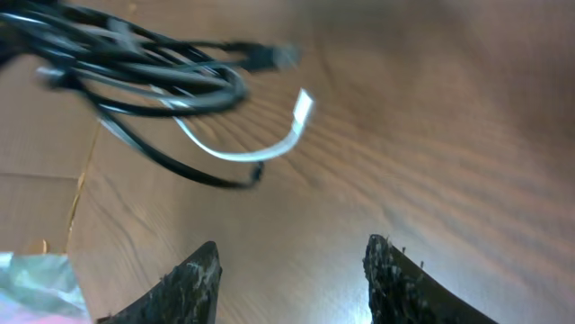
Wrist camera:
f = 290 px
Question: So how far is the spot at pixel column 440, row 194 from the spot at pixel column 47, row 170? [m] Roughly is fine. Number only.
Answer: 0.85

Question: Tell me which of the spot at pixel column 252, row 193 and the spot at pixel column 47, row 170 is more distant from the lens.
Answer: spot at pixel column 47, row 170

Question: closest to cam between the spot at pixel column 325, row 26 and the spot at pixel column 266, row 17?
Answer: spot at pixel column 325, row 26

